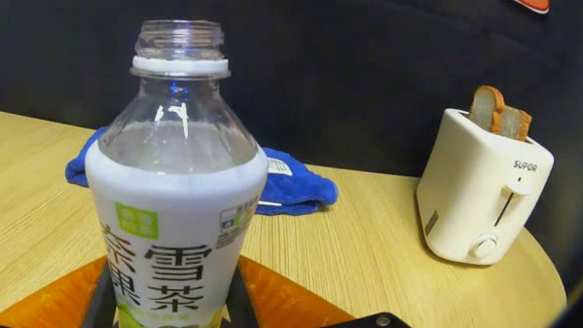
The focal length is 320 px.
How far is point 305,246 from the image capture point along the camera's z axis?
0.952 feet

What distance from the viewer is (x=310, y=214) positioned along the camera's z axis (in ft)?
1.15

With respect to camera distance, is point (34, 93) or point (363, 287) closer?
point (363, 287)

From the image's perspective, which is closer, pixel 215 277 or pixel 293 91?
pixel 215 277

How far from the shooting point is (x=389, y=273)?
273mm

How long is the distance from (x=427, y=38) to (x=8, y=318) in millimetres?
466

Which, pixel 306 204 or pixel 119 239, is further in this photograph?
pixel 306 204

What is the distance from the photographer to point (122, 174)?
6.2cm

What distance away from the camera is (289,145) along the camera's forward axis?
1.480 ft

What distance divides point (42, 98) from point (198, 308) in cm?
58.3

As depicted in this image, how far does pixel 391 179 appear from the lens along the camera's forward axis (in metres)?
0.47

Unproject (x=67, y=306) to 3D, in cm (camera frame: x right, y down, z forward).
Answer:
(-6.9, 6.0, 7.7)

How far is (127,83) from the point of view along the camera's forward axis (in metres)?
0.41

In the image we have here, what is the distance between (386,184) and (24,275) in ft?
1.47

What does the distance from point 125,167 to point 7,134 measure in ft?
1.81

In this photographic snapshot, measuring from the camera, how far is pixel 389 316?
0.09 metres

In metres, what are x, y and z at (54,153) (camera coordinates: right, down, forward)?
(-0.337, -0.009, 0.355)

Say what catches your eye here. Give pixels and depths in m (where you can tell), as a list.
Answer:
- blue towel (297, 185): 0.348 m
- water bottle (176, 224)
- cream toaster (482, 185)
